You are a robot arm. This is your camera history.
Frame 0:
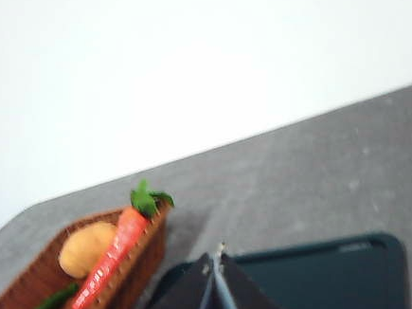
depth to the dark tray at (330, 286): 15 inches
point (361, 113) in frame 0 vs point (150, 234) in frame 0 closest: Point (150, 234) in frame 0
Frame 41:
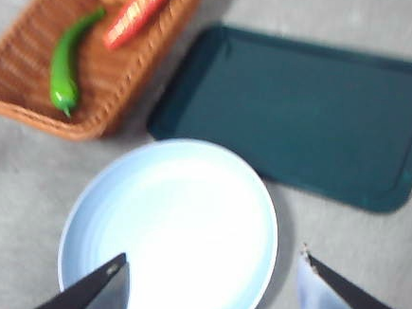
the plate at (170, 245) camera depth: 15 inches
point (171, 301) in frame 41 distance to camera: 14 inches
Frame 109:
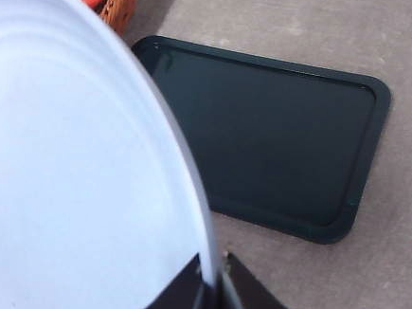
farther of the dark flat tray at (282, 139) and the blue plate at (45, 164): The dark flat tray
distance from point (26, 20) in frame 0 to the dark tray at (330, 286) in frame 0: 30 inches
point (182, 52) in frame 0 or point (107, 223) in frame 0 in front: Point (107, 223) in frame 0
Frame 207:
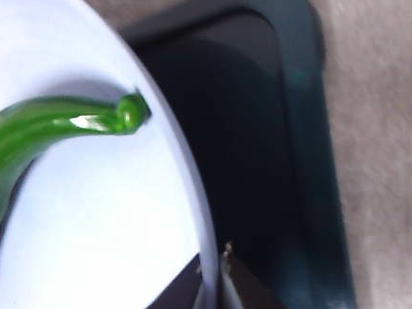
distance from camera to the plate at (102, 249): 6 inches
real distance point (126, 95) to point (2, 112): 2 inches
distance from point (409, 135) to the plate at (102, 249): 5 inches
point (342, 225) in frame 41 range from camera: 14 inches
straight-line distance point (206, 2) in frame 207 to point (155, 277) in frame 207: 4 inches
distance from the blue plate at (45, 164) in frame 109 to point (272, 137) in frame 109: 10 inches
